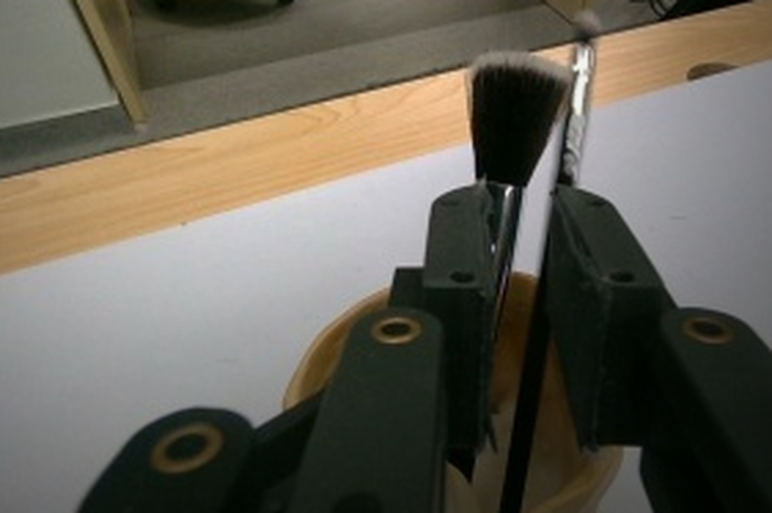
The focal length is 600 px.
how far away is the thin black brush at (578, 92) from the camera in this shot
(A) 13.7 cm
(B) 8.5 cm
(A) 13.7 cm

